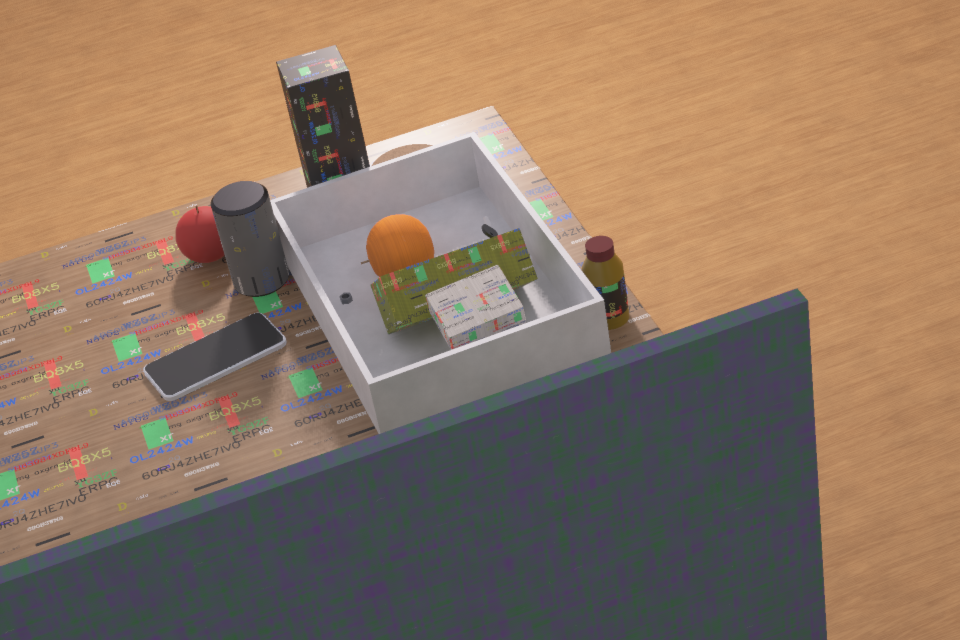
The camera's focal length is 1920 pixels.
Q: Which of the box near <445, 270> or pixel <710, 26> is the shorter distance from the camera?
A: box near <445, 270>
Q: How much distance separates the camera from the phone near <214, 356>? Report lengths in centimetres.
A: 212
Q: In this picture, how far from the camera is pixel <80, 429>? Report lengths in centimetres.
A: 207
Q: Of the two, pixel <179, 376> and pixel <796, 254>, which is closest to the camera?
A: pixel <179, 376>
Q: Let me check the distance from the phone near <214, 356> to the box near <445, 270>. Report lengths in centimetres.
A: 28
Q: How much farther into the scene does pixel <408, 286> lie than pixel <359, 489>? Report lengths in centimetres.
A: 47
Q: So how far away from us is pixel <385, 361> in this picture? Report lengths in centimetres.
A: 207
